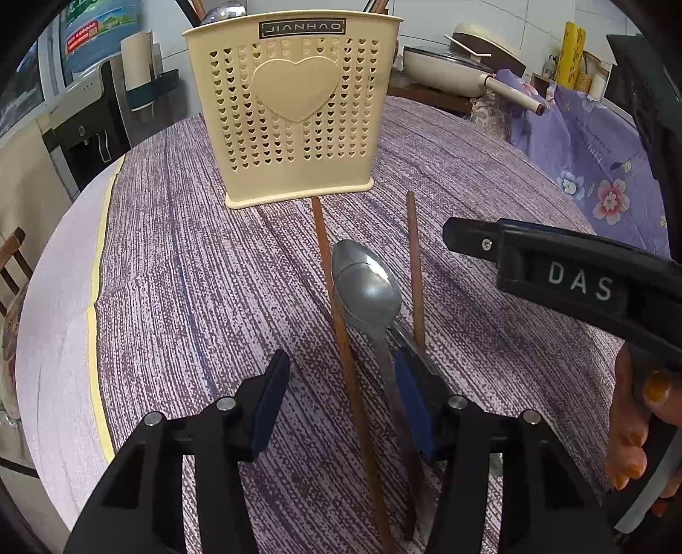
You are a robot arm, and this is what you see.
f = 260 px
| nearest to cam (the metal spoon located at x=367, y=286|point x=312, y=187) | The metal spoon located at x=367, y=286. |
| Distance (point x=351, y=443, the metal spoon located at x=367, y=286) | 84 mm. |
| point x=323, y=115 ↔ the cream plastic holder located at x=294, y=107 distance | 23 mm. |
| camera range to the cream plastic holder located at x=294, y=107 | 145 mm. |
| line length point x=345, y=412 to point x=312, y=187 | 174 mm. |
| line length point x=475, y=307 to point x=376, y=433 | 102 mm. |
